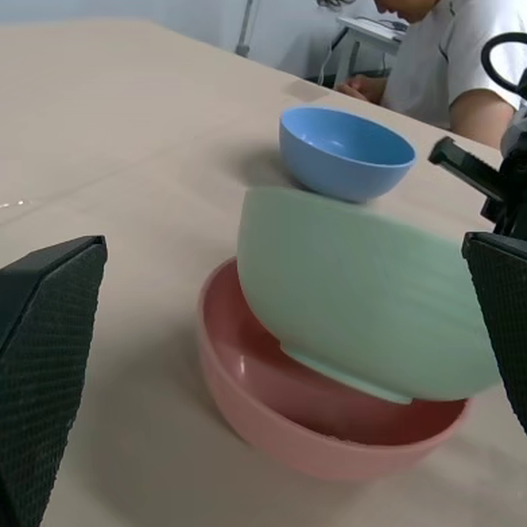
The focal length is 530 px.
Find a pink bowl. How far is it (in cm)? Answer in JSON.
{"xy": [239, 364], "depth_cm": 27.2}
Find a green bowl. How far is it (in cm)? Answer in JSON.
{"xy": [364, 297], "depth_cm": 19.4}
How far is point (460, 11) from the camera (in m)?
0.933
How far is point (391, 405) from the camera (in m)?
0.257
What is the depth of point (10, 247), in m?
0.334
